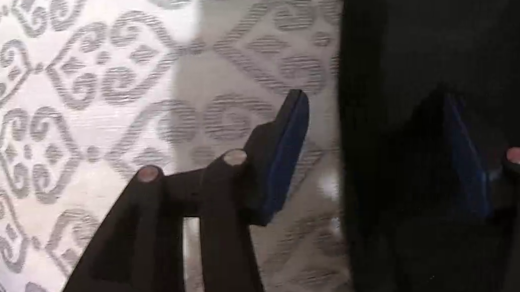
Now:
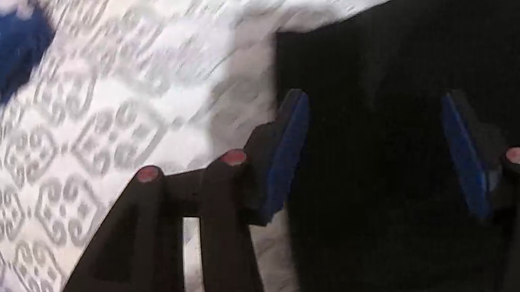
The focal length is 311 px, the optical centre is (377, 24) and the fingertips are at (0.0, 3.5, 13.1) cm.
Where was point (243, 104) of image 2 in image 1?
[290, 33]
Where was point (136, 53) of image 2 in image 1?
out of view
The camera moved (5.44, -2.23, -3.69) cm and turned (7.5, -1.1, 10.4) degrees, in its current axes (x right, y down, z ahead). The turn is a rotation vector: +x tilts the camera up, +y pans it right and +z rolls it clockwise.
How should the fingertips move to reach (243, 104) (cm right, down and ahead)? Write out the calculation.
Match in image 1: (290, 33)
Lens distortion: too large to triangulate
Depth by eye: about 20.2 cm
Right of the camera: about -9.5 cm
Down from the camera: about 5.7 cm
From the fingertips = (right, down, depth) - fingertips = (-9.5, 5.7, 20.2) - (0.0, 3.5, 13.1) = (-9.5, 2.2, 7.1) cm
Between the fingers? no
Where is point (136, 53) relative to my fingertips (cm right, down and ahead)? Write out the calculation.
Match in image 1: out of view, so can't triangulate
Depth by eye: about 20.8 cm
Right of the camera: about -20.8 cm
Down from the camera: about 2.5 cm
From the fingertips = (right, down, depth) - fingertips = (-20.8, 2.5, 20.8) - (0.0, 3.5, 13.1) = (-20.8, -1.0, 7.7) cm
Between the fingers? no
